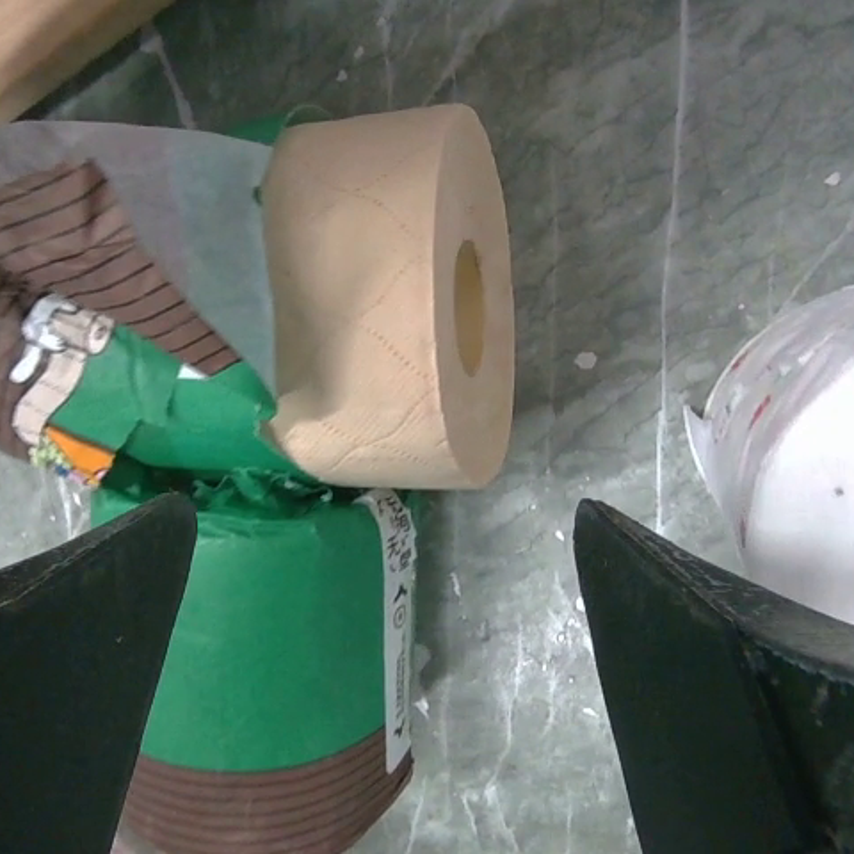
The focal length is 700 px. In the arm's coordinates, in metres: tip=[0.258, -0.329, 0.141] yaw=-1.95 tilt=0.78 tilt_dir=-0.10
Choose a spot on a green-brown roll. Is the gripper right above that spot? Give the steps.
Green-brown roll: at (269, 694)
Where the gripper would land: (467, 475)
Offset right in the picture: about -0.056 m
Offset up in the picture: about -0.067 m
Picture right, in the arm's axes = (cos(yaw), sin(yaw)) = (cos(-1.95), sin(-1.95)) = (-0.370, -0.929)
Picture up, in the arm's axes = (-sin(yaw), cos(yaw)) = (0.929, -0.370)
Move = offset right * picture right + offset up * picture up = -0.056 * (-0.370, -0.929) + (-0.067) * (0.929, -0.370) = (-0.042, 0.077) m
Target = tip + move = (0.258, -0.329) + (-0.042, 0.077) = (0.216, -0.252) m
Length of the move = sqrt((-0.042)^2 + 0.077^2) = 0.088 m
Lined up (within 0.02 m)? 0.088 >= 0.02, so no
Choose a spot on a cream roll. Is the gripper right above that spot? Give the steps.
Cream roll: at (394, 294)
Where the gripper would land: (467, 475)
Offset right in the picture: about -0.012 m
Offset up in the picture: about 0.049 m
Picture right, in the arm's axes = (cos(yaw), sin(yaw)) = (cos(-1.95), sin(-1.95)) = (-0.370, -0.929)
Picture up, in the arm's axes = (-sin(yaw), cos(yaw)) = (0.929, -0.370)
Move = offset right * picture right + offset up * picture up = -0.012 * (-0.370, -0.929) + 0.049 * (0.929, -0.370) = (0.050, -0.007) m
Target = tip + move = (0.258, -0.329) + (0.050, -0.007) = (0.308, -0.336) m
Length of the move = sqrt(0.050^2 + (-0.007)^2) = 0.050 m
Lined up (within 0.02 m)? 0.050 >= 0.02, so no
